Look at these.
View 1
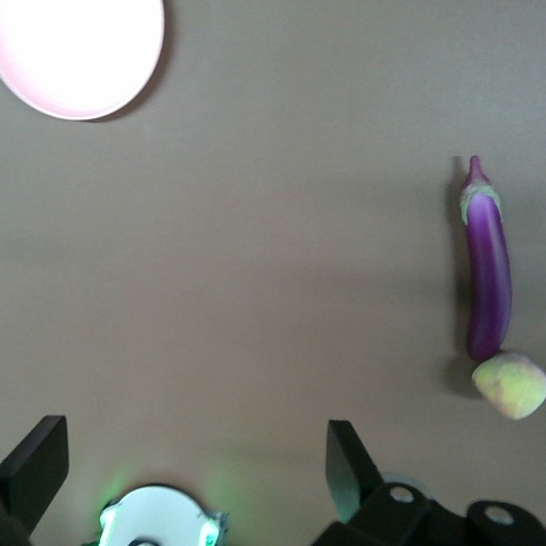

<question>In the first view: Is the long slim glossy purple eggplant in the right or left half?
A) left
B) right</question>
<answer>B)</answer>
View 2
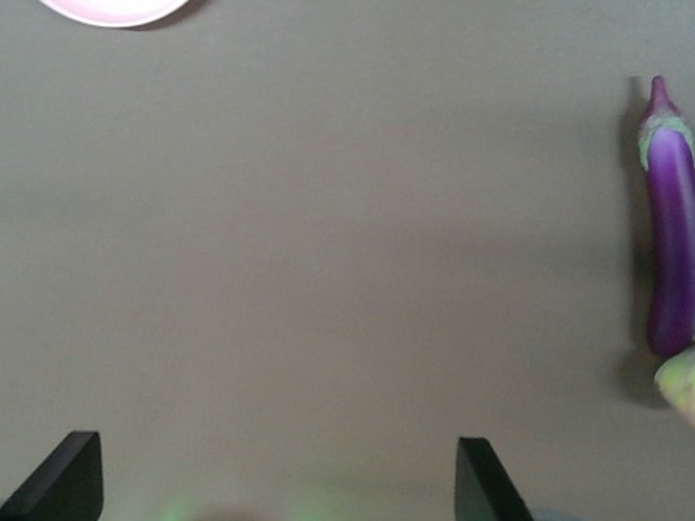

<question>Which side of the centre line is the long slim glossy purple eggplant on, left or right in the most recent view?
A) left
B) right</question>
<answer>B)</answer>
